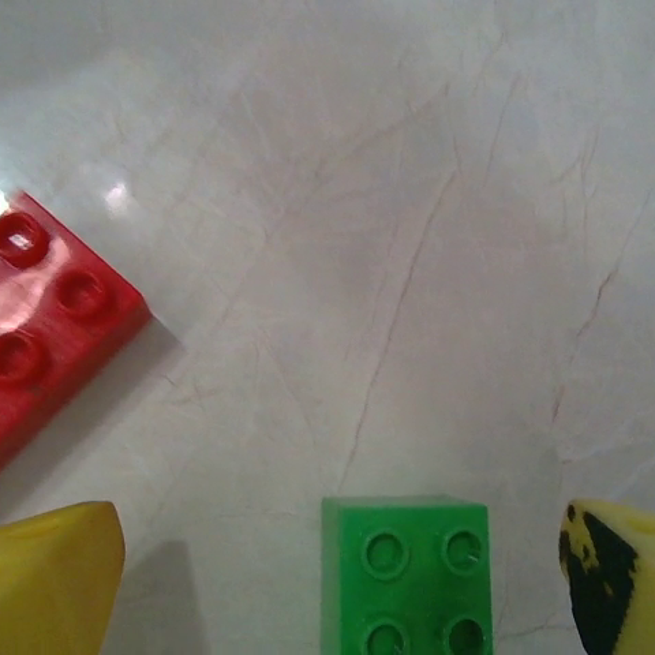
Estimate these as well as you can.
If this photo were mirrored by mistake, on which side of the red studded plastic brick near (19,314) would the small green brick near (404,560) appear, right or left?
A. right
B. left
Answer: B
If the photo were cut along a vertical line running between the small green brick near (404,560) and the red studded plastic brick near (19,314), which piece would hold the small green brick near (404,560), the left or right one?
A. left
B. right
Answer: B
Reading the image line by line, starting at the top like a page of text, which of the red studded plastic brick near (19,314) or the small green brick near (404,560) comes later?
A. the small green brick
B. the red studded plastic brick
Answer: A
